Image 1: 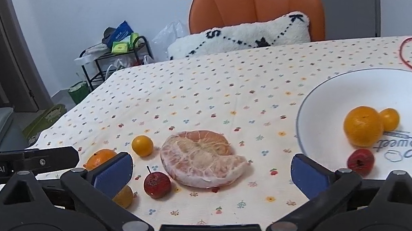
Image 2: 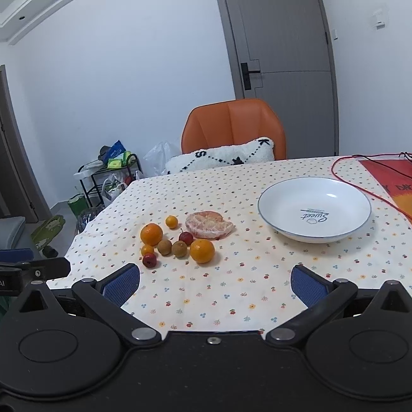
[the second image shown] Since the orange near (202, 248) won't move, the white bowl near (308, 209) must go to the left in the image to meet it.
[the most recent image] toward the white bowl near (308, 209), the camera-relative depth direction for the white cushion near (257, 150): closer
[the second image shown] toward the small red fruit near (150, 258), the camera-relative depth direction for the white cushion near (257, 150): closer
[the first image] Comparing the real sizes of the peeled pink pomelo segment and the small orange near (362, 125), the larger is the peeled pink pomelo segment.
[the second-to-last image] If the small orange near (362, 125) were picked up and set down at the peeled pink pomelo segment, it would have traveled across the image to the left.
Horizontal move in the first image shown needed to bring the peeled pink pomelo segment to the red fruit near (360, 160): right.
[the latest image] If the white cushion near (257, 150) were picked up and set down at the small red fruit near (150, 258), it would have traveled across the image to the left.
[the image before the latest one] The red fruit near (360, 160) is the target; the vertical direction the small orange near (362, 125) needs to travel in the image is down.
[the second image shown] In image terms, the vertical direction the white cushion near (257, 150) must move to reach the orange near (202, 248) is down.
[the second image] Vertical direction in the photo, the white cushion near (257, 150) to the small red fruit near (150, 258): down.
